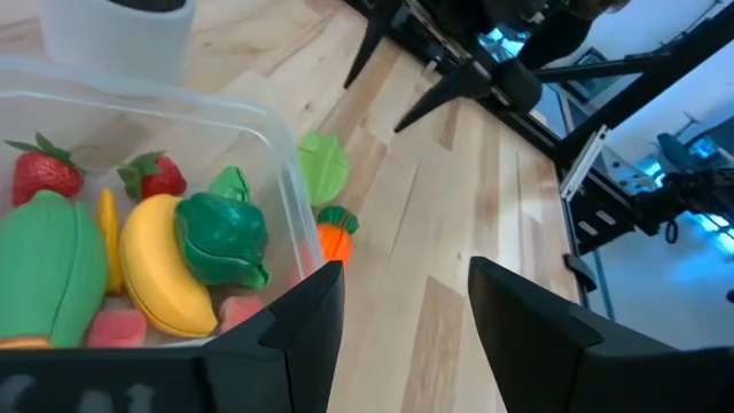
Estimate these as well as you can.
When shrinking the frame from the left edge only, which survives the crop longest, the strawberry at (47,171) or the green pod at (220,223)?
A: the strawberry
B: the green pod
B
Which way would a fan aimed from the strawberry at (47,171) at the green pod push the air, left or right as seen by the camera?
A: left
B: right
B
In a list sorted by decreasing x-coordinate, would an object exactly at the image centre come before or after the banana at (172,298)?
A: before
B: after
A
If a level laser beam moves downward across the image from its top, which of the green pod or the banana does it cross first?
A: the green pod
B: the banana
A
